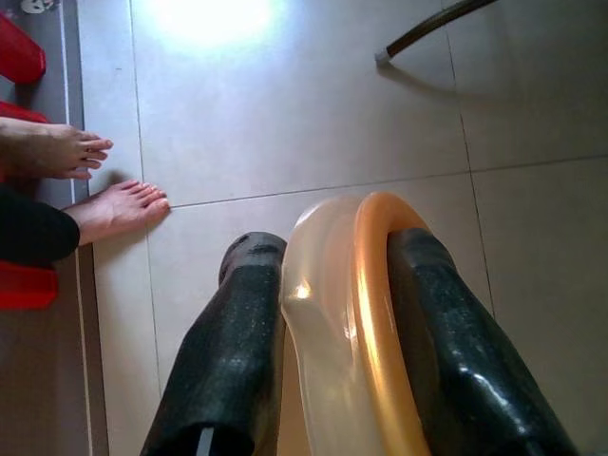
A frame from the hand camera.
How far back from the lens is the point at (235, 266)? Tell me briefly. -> Measured from the camera, the point at (235, 266) is 7.3 cm away.
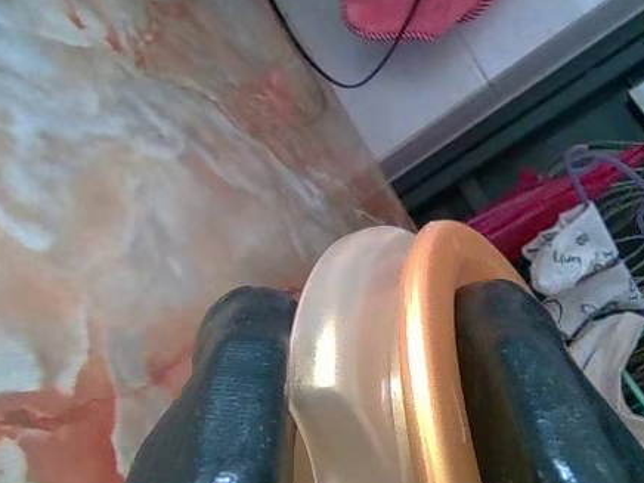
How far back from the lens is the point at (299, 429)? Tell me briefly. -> Measured from the camera, the point at (299, 429) is 6.9 cm away.
